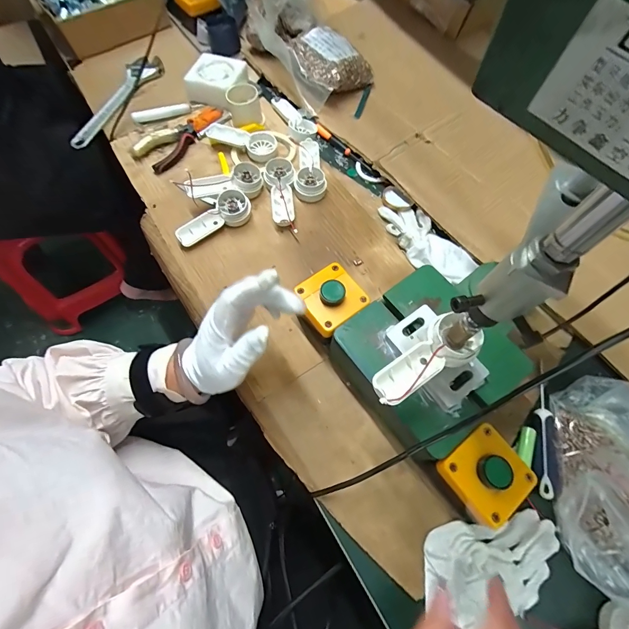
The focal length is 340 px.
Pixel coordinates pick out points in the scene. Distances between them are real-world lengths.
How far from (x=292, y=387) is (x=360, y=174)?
354mm

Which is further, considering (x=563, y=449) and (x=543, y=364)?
(x=543, y=364)

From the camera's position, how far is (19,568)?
18.8 cm

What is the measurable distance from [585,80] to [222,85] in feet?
2.080

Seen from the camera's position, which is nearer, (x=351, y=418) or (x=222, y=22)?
(x=351, y=418)

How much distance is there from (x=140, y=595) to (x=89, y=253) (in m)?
1.234

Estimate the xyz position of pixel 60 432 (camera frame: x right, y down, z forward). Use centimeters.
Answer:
(-20.4, 9.4, 27.7)

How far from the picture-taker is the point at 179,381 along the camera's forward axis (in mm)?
353

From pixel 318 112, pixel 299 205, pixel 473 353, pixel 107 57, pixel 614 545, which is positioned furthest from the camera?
pixel 107 57

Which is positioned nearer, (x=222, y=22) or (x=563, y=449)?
(x=563, y=449)

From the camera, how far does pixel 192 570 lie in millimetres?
266

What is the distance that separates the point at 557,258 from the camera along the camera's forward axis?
0.598ft

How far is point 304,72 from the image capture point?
1.839 ft

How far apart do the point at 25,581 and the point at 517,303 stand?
323 millimetres

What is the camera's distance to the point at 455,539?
0.344 meters

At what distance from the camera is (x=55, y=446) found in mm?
260

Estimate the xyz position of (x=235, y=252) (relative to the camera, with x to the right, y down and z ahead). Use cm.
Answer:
(-11.2, -8.8, 48.3)

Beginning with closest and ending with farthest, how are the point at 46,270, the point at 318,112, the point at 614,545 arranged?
the point at 614,545
the point at 318,112
the point at 46,270

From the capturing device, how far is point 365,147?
0.544m

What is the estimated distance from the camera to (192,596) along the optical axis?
0.824ft

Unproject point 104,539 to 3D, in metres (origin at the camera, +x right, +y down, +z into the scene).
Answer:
(-0.137, 0.146, 0.227)

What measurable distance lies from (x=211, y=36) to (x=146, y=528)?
0.736 metres

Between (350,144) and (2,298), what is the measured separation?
3.197 ft
